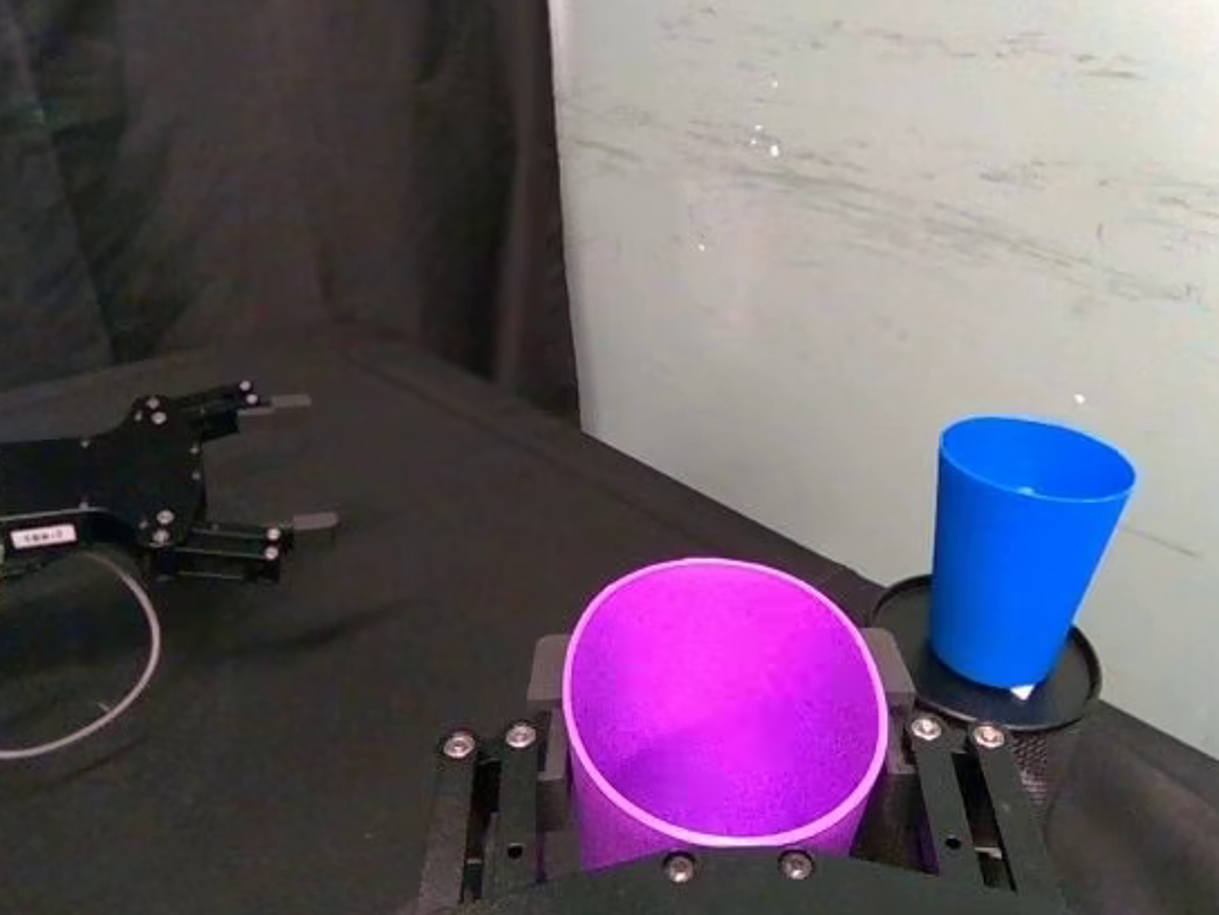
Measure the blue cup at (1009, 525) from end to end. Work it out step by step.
Real span ≈ 9.6 cm
Endpoints: (948, 664), (1054, 424)
Span in pixels = √((1054 − 948)² + (664 − 424)²) = 262 px
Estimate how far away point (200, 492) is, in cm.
37.8
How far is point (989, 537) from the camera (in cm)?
28.5
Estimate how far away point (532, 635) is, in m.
0.46
